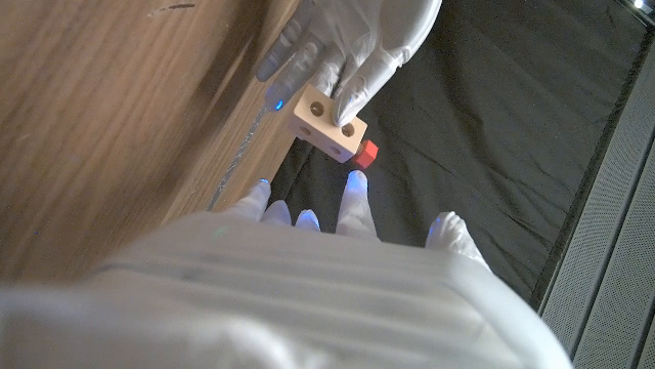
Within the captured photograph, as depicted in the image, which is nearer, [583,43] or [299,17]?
[299,17]

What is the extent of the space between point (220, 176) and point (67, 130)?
7.62 inches

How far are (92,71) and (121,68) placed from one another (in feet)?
0.051

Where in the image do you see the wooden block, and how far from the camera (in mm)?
(330, 122), 181 mm

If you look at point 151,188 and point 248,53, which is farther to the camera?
point 248,53

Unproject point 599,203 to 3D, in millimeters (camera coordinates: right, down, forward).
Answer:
(1358, 52, 1154)

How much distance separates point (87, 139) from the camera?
0.141 metres

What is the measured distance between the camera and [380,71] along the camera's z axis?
0.590 ft

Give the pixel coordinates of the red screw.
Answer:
(364, 154)

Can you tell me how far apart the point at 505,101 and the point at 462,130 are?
6.32 inches

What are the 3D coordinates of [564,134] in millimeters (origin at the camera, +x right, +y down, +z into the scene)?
(705, -160, 688)

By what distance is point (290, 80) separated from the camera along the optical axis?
0.222m

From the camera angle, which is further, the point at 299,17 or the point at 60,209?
the point at 299,17

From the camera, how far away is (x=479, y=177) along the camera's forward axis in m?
0.661

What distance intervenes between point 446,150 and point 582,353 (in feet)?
4.266

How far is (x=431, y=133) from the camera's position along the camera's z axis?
0.657 m

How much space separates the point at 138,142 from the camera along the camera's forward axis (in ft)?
0.576

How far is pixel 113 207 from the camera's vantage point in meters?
0.182

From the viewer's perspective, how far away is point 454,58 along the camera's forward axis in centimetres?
67.6
